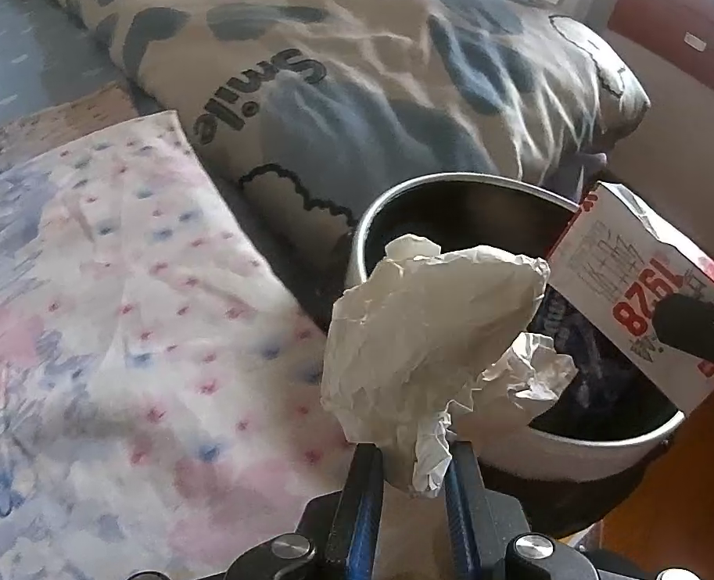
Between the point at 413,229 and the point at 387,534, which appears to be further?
the point at 413,229

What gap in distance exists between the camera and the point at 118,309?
22.2cm

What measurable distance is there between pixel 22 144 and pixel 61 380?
0.451 m

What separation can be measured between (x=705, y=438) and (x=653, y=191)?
2.784 ft

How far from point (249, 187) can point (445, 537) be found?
33.1cm

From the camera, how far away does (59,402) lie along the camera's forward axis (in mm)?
182

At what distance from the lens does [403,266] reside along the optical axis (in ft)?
0.357

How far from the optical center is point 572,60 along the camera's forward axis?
48.8cm

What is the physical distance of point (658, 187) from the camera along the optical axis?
135.1 centimetres

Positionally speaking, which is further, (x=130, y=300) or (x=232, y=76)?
(x=232, y=76)

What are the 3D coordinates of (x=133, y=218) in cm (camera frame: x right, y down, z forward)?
(-13.6, -4.5, 27.0)

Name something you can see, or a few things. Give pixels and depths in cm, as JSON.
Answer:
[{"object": "trash bin", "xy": [597, 447], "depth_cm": 16.3}, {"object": "crumpled white wrapper", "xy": [425, 322], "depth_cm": 10.2}]

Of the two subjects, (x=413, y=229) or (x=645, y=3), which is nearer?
(x=413, y=229)

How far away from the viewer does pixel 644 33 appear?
1.175m

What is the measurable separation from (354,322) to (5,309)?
22.0 centimetres

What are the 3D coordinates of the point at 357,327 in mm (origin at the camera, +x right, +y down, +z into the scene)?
(0, 8, 108)

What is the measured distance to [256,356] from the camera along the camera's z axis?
0.694ft

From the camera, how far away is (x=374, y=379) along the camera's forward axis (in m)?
0.105
